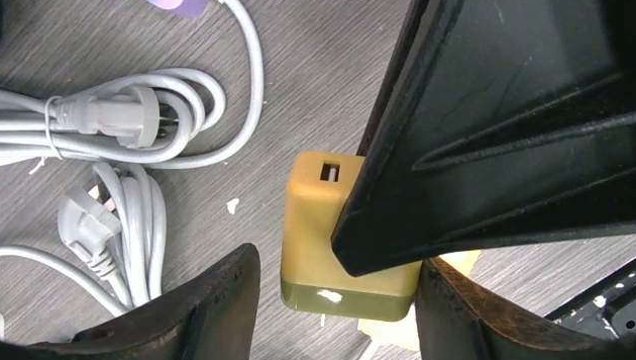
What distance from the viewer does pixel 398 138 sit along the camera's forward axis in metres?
0.090

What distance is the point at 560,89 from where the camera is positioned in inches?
3.20

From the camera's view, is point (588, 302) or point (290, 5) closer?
point (290, 5)

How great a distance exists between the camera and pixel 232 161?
0.271 meters

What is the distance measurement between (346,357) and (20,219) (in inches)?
9.21

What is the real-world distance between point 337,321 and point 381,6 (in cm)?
20.0

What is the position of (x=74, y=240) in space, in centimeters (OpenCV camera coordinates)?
(-13.2, 3.3, 24.0)

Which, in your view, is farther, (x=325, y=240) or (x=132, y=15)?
(x=132, y=15)

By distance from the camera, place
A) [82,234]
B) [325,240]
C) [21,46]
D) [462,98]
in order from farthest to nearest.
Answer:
[21,46] → [82,234] → [325,240] → [462,98]

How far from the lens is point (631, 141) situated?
0.273 ft

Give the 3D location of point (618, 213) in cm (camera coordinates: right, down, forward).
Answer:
(6.0, 0.7, 8.3)

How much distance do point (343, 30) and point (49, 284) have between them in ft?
0.834

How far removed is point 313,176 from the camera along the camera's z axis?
119mm

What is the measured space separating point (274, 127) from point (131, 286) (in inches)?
4.87

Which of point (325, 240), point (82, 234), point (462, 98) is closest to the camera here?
point (462, 98)

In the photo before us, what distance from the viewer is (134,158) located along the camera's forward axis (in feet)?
0.777

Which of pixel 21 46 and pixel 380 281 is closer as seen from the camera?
pixel 380 281

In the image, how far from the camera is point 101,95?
0.244m

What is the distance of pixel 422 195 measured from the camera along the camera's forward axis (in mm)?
98

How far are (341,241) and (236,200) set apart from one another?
0.580 ft

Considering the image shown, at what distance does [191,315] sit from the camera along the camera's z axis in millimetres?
85

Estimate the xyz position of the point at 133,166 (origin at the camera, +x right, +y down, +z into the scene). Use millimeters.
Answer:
(-103, -7, 251)

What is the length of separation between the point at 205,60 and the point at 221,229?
0.339 feet
